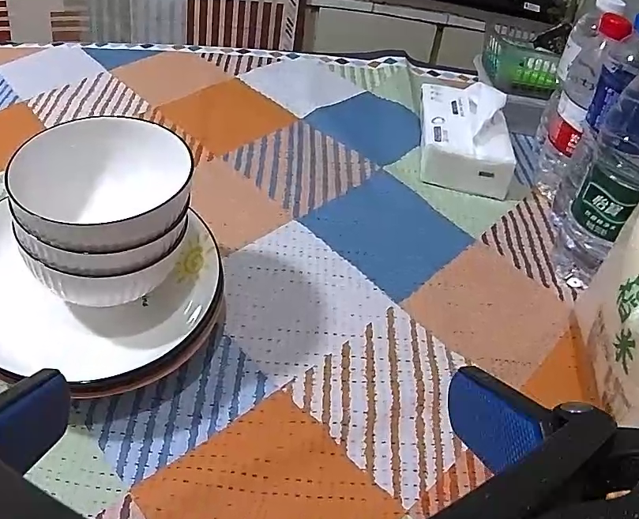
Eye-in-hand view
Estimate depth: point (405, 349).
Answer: about 43.2 cm
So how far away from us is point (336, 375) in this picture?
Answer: about 40.6 cm
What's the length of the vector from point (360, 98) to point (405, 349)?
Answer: about 37.7 cm
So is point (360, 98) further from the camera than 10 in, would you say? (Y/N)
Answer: Y
